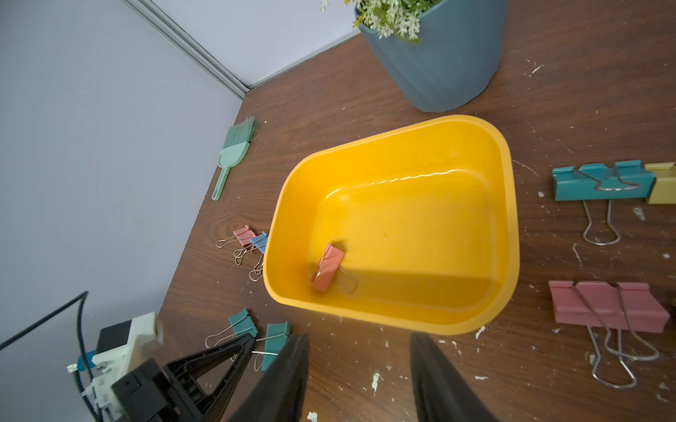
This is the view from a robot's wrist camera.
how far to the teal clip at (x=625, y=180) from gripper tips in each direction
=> Move the gripper 20 cm right, 3 cm up and 10 cm forward.
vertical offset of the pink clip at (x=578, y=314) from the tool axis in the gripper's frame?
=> In the gripper's own frame, the vertical correction needed to align with the pink clip at (x=578, y=314) is 4 cm down.
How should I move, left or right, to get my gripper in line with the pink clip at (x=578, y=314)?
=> Easy: right.
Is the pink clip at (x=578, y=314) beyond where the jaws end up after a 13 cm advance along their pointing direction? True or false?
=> false
